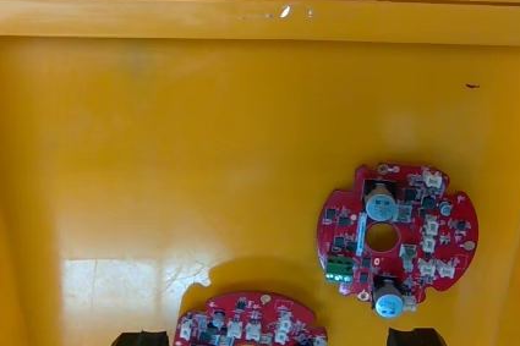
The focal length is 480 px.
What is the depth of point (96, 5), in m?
0.169
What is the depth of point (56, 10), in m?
0.168
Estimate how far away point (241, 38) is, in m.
0.177
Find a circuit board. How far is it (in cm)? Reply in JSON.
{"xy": [427, 235], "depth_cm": 27.2}
